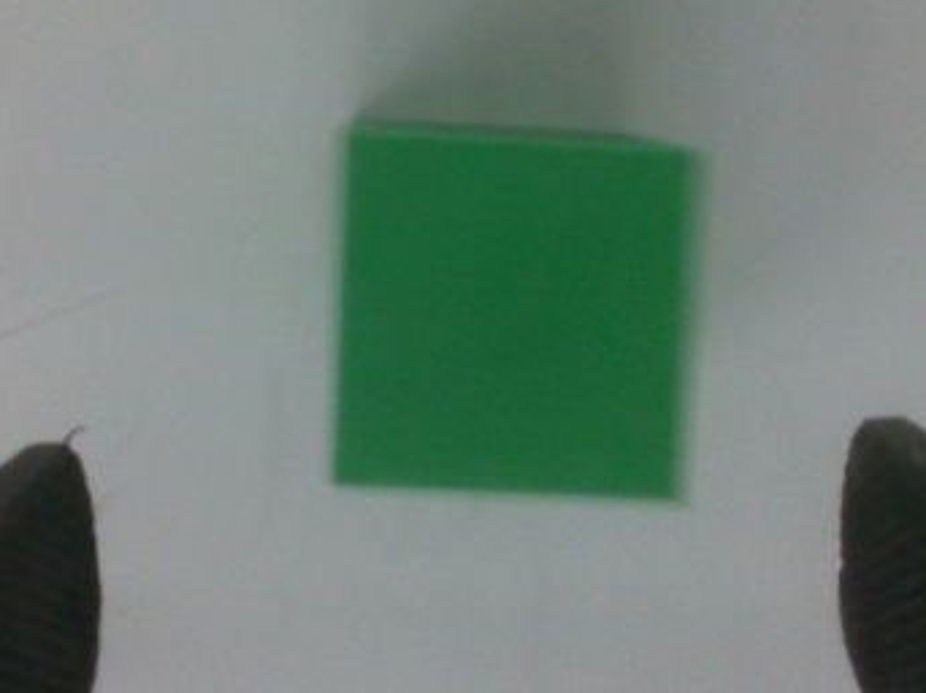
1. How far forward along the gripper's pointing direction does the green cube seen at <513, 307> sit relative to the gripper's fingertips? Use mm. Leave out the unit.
47
